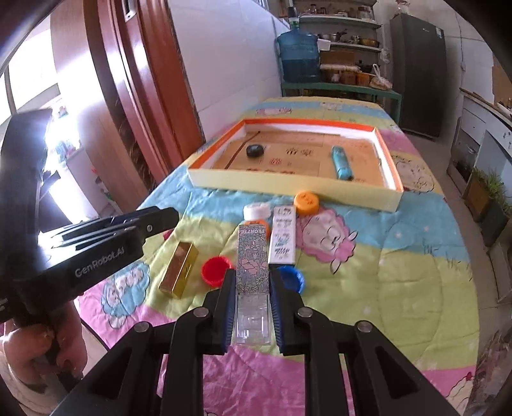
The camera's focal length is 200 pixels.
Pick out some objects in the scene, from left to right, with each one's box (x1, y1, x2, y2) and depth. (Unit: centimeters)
- gold rectangular box: [159, 241, 198, 298], 19.1 cm
- shallow cardboard box: [188, 118, 404, 212], 19.1 cm
- red bottle cap: [201, 256, 233, 288], 18.5 cm
- orange bottle white cap: [243, 203, 271, 221], 21.6 cm
- white rectangular box: [268, 206, 296, 265], 18.5 cm
- blue bottle cap: [277, 266, 305, 294], 16.3 cm
- orange bottle cap: [294, 191, 319, 216], 22.0 cm
- teal tube: [332, 146, 354, 180], 24.9 cm

